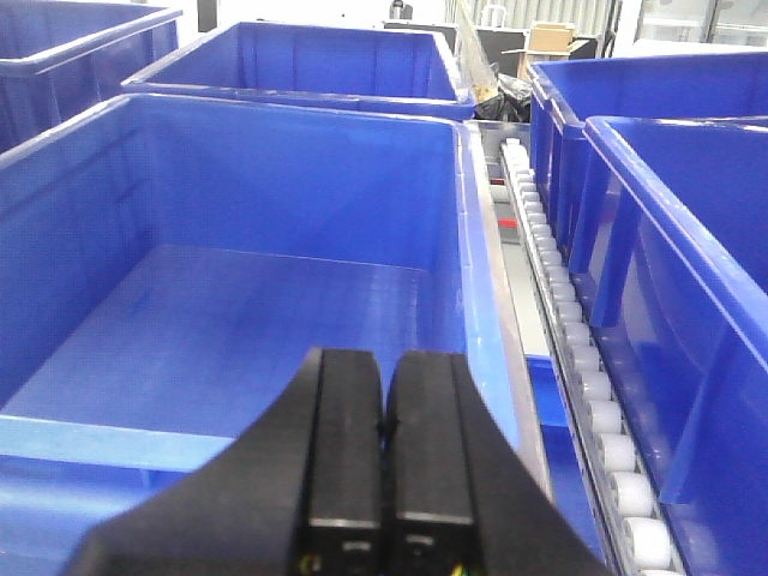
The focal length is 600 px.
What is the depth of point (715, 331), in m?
0.328
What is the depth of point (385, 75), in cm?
101.5
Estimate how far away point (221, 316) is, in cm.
53.5
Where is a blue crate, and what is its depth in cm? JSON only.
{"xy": [372, 71], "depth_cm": 101.5}
